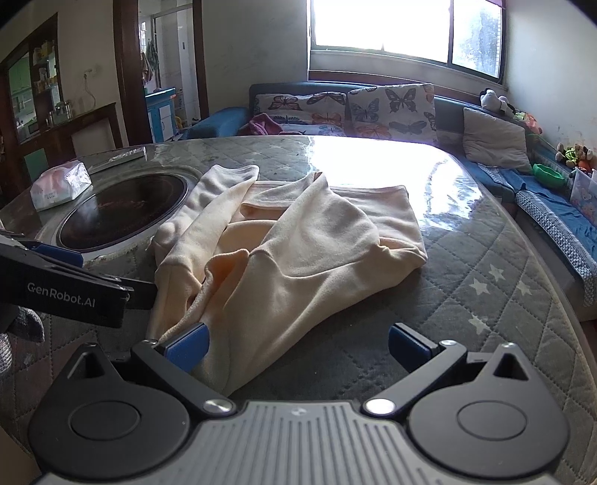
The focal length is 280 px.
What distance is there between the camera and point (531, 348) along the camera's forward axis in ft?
0.52

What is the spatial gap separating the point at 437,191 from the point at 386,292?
0.24 metres

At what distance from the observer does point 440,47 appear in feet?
6.18

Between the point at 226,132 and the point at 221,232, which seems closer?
the point at 221,232

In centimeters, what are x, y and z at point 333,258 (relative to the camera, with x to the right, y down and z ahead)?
(2.4, -0.1, 20.9)

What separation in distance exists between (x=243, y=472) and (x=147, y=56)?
4.22 metres

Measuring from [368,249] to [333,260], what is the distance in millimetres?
29

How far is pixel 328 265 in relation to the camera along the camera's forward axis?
0.20 m

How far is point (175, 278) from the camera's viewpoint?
170mm

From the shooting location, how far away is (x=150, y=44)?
8.089 feet

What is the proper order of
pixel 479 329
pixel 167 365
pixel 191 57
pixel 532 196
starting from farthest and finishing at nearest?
1. pixel 191 57
2. pixel 532 196
3. pixel 479 329
4. pixel 167 365

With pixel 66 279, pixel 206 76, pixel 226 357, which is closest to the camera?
pixel 66 279

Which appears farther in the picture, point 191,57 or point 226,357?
point 191,57

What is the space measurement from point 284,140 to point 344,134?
3.993 ft

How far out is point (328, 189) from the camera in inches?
11.41

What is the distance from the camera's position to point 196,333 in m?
0.11

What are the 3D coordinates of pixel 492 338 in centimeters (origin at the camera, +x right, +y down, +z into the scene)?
(15.0, 6.2, 17.3)

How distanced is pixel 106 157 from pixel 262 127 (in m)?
1.02

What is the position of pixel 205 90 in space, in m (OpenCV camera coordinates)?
(-0.746, -1.310, 1.764)

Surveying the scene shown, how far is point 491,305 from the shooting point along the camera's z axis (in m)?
0.20

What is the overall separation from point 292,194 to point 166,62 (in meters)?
4.46

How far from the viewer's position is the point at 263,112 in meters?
1.66

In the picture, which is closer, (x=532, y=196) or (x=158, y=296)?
(x=158, y=296)
